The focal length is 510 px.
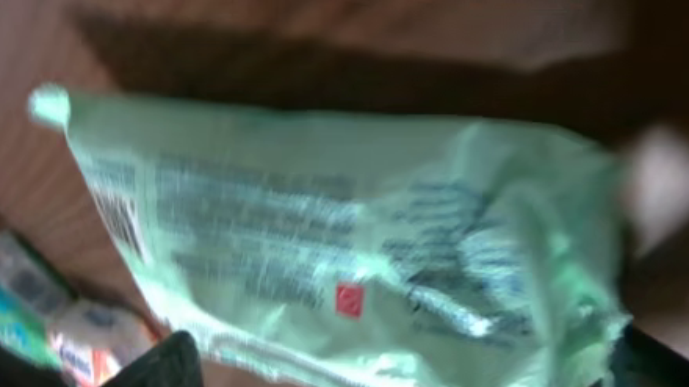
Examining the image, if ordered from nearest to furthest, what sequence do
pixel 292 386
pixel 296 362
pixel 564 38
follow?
pixel 564 38 < pixel 296 362 < pixel 292 386

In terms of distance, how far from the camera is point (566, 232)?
0.07m

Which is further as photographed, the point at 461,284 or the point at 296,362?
the point at 296,362

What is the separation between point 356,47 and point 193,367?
0.219ft

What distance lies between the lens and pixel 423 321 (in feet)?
0.27

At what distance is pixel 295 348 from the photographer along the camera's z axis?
9.7cm

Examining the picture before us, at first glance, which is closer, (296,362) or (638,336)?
(638,336)

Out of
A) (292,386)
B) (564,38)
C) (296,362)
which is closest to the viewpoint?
(564,38)

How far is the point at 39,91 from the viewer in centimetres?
15.7

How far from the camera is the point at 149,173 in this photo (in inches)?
4.10

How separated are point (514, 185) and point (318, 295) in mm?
40

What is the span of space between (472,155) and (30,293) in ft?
0.89

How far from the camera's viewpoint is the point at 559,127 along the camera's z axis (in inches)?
2.89

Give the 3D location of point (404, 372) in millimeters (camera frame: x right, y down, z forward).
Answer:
(10, 30, 85)

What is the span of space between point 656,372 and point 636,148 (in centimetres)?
3.2

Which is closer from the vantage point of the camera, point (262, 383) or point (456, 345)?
point (456, 345)

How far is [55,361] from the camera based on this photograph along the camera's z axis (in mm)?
273

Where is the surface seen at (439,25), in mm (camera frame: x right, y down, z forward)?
(14, -25, 74)

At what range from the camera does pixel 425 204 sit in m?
0.07

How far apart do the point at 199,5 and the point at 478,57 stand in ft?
0.18

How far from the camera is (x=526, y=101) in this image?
74mm

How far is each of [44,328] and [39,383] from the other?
0.33 meters

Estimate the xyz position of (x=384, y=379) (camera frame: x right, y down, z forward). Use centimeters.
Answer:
(0.7, 3.3, 9.0)
